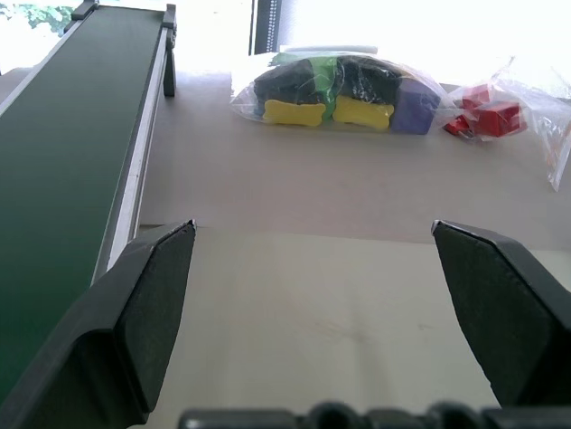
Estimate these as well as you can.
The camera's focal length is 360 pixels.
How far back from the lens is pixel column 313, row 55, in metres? Maybe 0.401 m.
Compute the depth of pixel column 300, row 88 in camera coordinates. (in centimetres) The depth is 39.8 cm.
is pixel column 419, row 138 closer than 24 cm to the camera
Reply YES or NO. NO.
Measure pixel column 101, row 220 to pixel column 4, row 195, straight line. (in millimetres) I get 49 mm.
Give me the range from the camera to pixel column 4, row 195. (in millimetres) About 163 mm.
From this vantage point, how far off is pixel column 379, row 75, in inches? Roughly 15.5 in.
